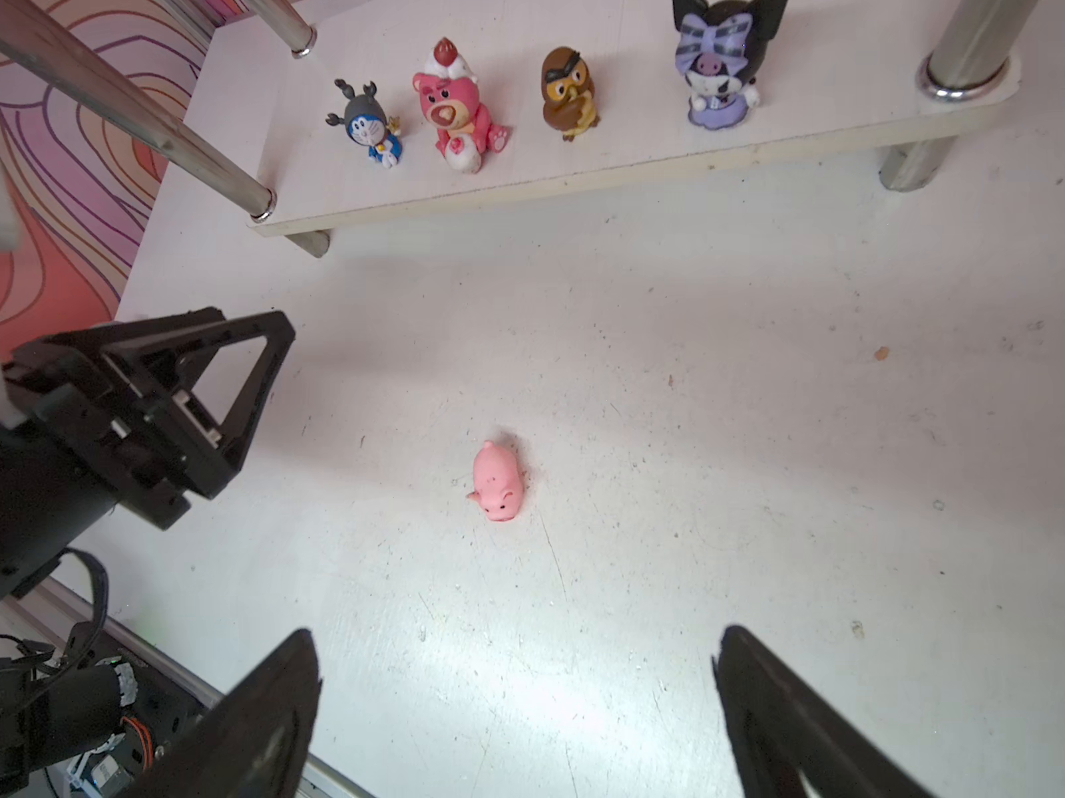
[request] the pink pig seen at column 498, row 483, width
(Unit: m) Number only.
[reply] 0.033
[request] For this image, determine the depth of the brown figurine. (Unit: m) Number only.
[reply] 0.246
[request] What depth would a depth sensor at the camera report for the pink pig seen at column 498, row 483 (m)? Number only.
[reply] 0.296
